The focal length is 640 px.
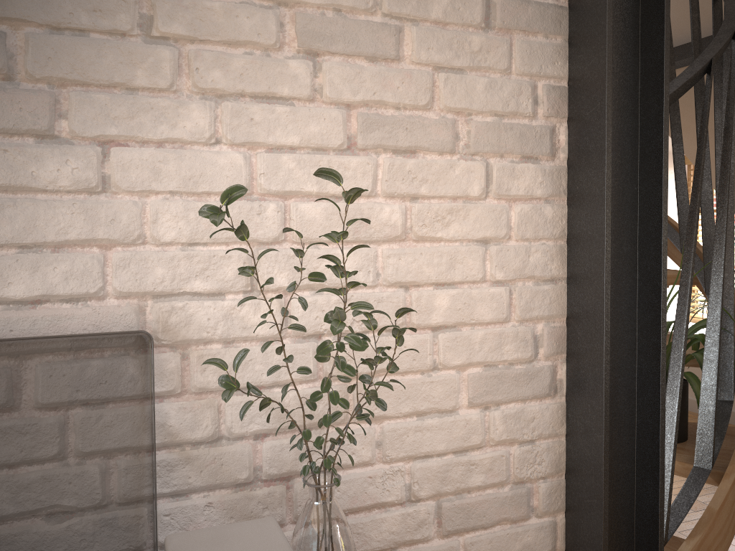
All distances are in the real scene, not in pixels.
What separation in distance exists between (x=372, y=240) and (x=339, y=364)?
11.8 inches

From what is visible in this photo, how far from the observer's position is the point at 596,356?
1.08 meters

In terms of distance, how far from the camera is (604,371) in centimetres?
106

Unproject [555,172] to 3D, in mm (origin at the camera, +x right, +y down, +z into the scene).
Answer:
(336, -135, 1133)

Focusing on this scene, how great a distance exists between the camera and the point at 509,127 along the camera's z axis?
3.59 ft

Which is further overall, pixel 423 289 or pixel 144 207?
pixel 423 289

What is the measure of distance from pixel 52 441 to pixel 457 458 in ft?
2.05

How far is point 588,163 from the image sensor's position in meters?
1.09

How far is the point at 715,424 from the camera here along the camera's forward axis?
1628 mm

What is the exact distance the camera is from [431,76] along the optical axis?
1036 millimetres

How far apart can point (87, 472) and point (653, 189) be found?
100 centimetres

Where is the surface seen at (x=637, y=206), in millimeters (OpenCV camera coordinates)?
(489, -75, 1153)

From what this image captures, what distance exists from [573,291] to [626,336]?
0.13 m

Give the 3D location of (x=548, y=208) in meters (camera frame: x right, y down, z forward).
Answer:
(0.32, -0.07, 1.13)

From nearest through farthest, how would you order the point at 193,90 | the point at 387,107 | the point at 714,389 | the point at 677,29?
the point at 193,90, the point at 387,107, the point at 714,389, the point at 677,29

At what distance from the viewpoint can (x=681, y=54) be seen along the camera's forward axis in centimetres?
326

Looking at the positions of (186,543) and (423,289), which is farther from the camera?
(423,289)

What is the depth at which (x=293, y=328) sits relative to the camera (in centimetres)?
80

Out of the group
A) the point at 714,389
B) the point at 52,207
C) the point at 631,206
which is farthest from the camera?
the point at 714,389

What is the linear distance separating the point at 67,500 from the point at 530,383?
75cm

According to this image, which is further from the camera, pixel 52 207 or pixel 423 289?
pixel 423 289

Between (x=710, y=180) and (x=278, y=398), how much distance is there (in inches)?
74.9

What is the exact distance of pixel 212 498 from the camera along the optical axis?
0.92 m
